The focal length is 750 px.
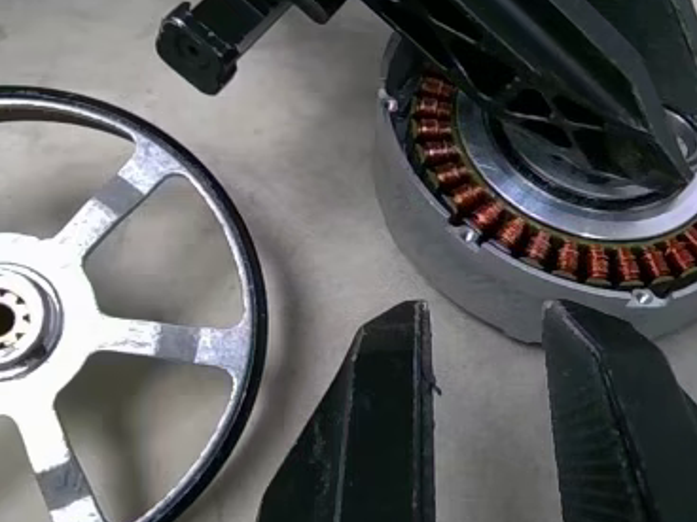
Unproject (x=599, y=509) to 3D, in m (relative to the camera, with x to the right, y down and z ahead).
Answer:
(0.020, 0.020, 0.059)

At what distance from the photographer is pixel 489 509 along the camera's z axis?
0.218ft

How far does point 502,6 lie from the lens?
0.307 feet

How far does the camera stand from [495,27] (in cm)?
9.4

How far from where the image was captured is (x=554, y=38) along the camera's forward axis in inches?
3.65

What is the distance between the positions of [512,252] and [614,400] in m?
0.03

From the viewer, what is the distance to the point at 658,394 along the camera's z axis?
0.06 metres

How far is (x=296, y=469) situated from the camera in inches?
2.48

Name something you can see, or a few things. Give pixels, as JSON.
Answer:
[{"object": "motor housing", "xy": [557, 273]}]

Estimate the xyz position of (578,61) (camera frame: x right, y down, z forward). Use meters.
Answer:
(0.029, -0.025, 0.093)

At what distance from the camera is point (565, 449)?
0.07 meters

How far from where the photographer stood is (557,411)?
0.08 metres
